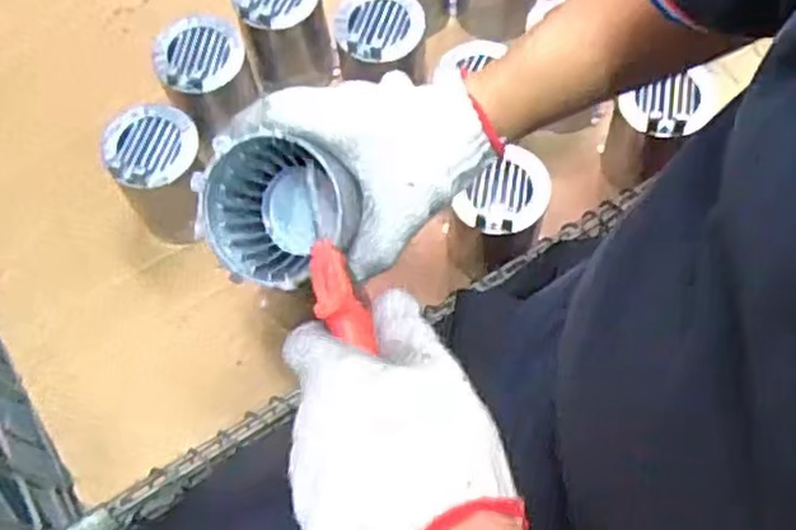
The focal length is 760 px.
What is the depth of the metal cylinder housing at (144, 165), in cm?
74.1
